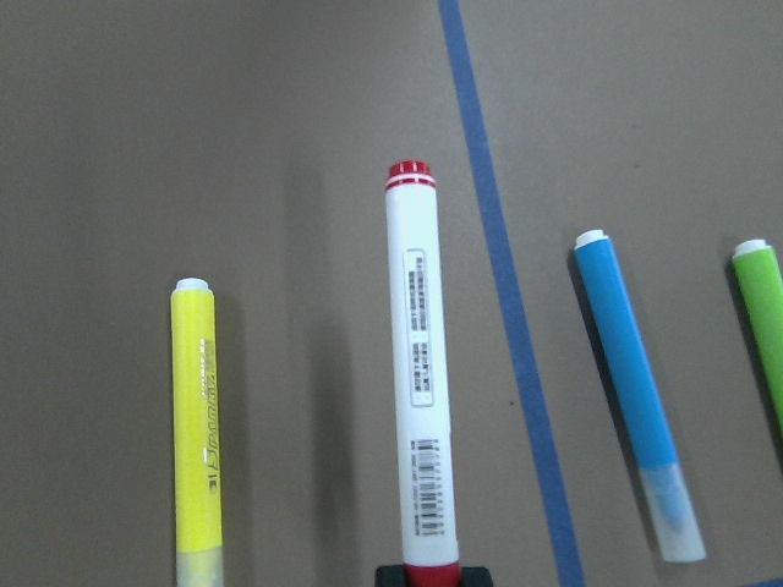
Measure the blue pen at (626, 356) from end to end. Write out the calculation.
Actual span: about 13.3 cm
Edge pixels: (590, 231), (686, 562)
Span in pixels = sqrt((686 - 590)^2 + (562 - 231)^2) = 345 px
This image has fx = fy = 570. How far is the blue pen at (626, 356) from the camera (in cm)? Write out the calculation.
Depth = focal length * actual span / span in pixels = 570 * 13.3 / 345 = 22.0 cm
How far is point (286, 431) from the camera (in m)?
0.218
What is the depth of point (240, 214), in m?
0.238
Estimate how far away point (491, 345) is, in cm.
23.6
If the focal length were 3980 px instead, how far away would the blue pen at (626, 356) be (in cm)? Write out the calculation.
Depth = focal length * actual span / span in pixels = 3980 * 13.3 / 345 = 153.4 cm
